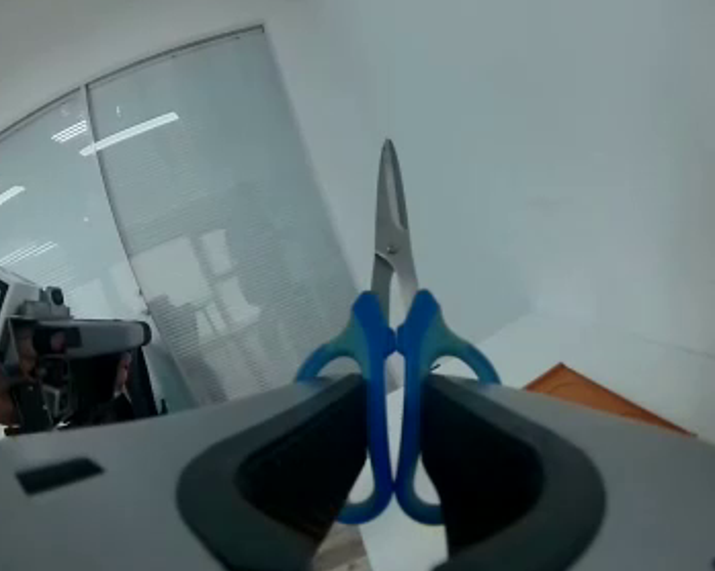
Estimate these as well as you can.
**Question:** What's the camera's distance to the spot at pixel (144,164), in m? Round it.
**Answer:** 1.3 m

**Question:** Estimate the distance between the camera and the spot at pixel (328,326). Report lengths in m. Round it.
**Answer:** 1.7 m

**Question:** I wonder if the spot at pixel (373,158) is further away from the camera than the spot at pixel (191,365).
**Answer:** no

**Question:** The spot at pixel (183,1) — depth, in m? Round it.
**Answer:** 1.1 m

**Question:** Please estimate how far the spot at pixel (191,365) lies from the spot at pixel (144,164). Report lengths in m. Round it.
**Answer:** 1.0 m

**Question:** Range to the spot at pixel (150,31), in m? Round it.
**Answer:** 1.2 m

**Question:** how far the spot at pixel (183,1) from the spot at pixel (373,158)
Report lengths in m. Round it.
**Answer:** 1.4 m

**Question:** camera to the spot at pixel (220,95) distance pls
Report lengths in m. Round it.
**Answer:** 1.3 m

